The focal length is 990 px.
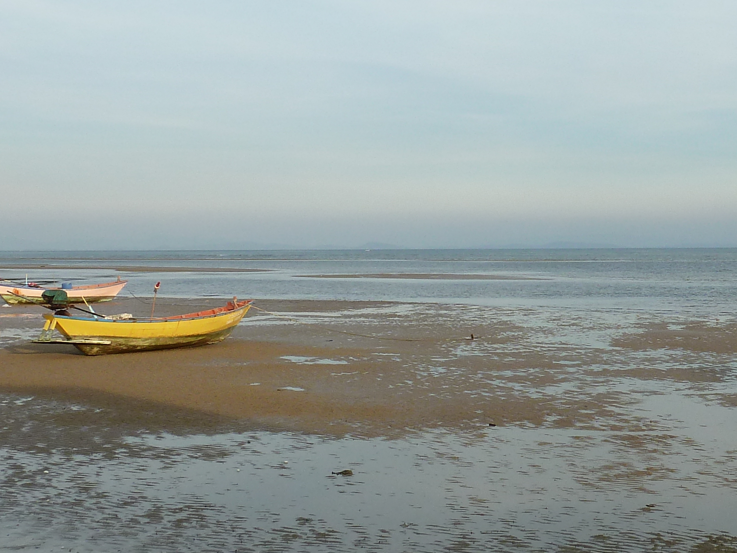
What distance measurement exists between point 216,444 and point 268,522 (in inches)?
175

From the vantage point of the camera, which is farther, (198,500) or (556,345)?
(556,345)

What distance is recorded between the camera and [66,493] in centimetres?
1189

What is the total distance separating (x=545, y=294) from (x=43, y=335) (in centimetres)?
3188

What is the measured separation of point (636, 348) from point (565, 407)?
9.98 meters

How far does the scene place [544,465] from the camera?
1266cm

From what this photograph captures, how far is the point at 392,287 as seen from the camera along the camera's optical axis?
2480 inches

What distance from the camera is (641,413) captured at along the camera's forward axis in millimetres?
16153

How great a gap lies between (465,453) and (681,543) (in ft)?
15.6

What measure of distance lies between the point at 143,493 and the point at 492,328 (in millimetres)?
22011

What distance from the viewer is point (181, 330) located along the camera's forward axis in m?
27.4

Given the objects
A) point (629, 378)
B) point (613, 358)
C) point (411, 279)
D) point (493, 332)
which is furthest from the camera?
point (411, 279)

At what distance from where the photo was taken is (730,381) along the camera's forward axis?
19.8 metres

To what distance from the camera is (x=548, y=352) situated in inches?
999

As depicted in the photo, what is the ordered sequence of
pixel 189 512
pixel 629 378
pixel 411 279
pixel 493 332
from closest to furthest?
pixel 189 512
pixel 629 378
pixel 493 332
pixel 411 279

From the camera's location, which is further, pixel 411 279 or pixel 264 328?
pixel 411 279

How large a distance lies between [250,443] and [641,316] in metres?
25.4

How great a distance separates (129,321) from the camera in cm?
2680

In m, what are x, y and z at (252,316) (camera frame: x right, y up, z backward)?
(-4.40, -1.61, -40.21)

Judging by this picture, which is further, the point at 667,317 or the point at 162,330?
the point at 667,317

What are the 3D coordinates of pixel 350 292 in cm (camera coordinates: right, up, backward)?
(-84, -100, -5750)

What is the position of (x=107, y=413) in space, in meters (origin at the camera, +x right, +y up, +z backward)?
(-4.24, -2.30, -17.37)

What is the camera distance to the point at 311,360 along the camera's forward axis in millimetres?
24453
